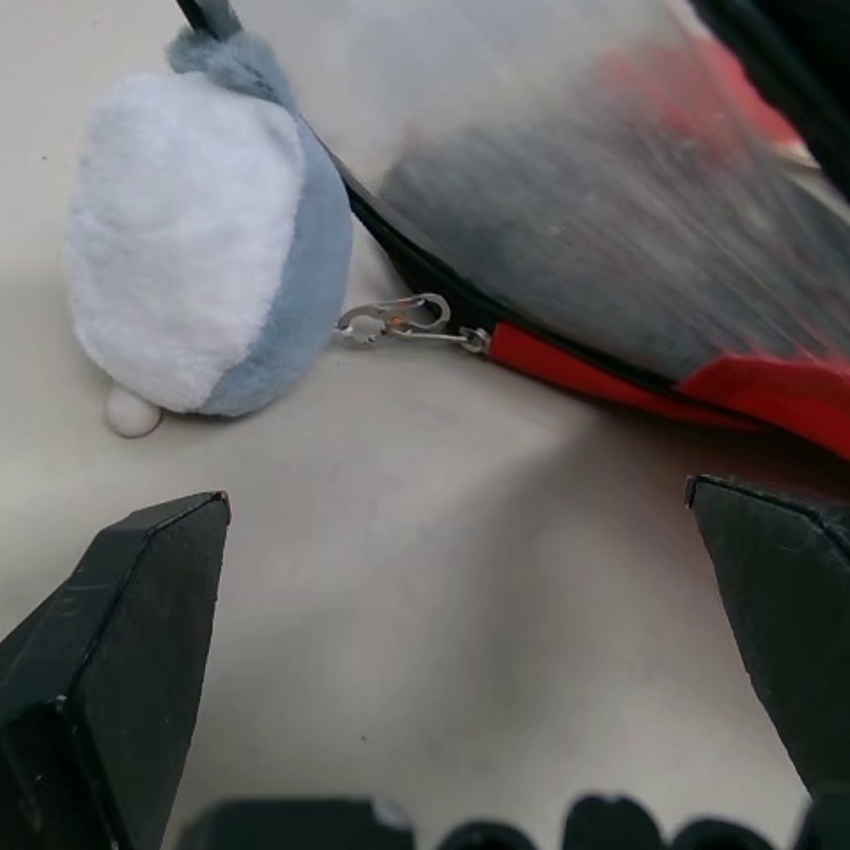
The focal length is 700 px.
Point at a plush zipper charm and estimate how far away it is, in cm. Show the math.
Position in the image: (204, 247)
Opposite edges: (138, 74), (265, 407)
Size in the image = sqrt((265 - 138)**2 + (407 - 74)**2) = 356 px
Physical size ~ 7.7 cm
Distance from the camera = focal length * physical size / size in the image = 700 * 7.7 / 356 = 15.1 cm
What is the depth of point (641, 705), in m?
0.140
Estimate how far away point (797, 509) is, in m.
0.081
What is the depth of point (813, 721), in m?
0.076
